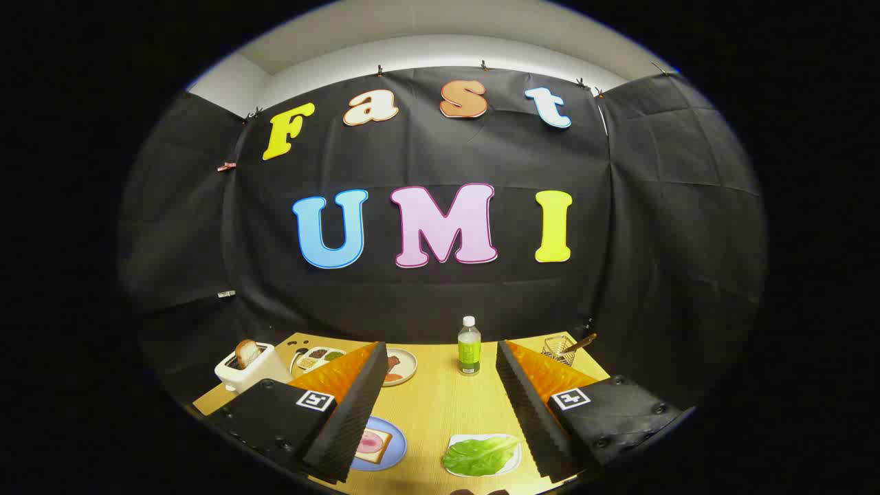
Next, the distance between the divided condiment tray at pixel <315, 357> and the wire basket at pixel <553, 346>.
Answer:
Close to 0.791 m.
